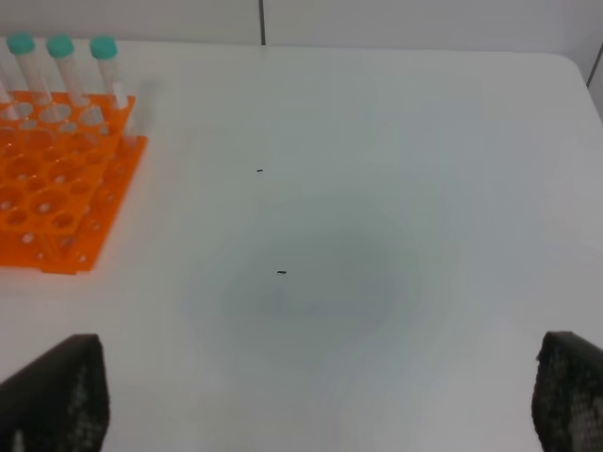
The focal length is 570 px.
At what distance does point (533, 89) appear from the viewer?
0.63 metres

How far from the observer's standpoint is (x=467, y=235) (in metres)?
0.49

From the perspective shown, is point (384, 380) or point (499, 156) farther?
point (499, 156)

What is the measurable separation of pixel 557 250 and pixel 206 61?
411 mm

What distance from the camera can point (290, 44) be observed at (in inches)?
26.46

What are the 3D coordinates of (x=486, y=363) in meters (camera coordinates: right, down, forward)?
(0.131, 0.097, 0.413)

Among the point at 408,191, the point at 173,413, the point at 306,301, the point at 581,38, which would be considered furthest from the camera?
the point at 581,38

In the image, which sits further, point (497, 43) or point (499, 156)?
point (497, 43)

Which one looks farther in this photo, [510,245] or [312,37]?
[312,37]

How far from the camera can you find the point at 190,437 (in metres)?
0.37

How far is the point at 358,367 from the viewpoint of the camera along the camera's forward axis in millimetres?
407

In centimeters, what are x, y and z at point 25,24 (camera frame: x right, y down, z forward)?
(-32.1, -23.4, 67.1)

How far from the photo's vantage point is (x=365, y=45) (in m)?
0.67

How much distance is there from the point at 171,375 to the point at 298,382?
87 millimetres

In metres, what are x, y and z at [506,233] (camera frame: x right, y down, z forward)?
(0.174, 0.005, 0.494)

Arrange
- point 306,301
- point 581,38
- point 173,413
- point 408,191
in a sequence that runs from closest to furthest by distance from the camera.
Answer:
point 173,413
point 306,301
point 408,191
point 581,38

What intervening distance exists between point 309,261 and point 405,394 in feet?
0.43

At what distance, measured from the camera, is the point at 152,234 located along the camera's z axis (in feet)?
1.57

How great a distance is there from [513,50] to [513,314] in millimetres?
367

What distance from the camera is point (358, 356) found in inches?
16.27

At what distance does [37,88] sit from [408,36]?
15.65 inches

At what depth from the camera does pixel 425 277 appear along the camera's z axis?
46.1cm

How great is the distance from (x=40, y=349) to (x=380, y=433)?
24.3 cm
